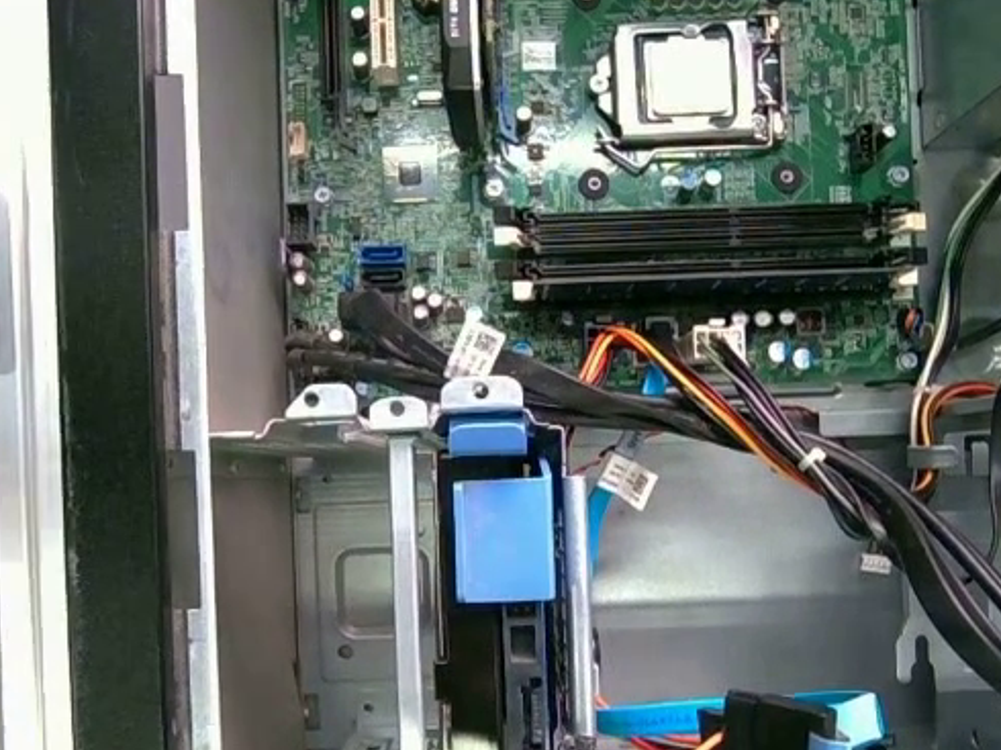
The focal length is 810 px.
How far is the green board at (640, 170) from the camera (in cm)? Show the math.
Real span ~ 24.2 cm
Opposite edges: (287, 170), (912, 170)
Apparent span = 912 - 287 = 625 px
Depth = focal length * real span / apparent span = 810 * 24.2 / 625 = 31.4 cm
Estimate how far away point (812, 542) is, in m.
0.33
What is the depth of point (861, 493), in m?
0.26
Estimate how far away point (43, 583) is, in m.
0.33
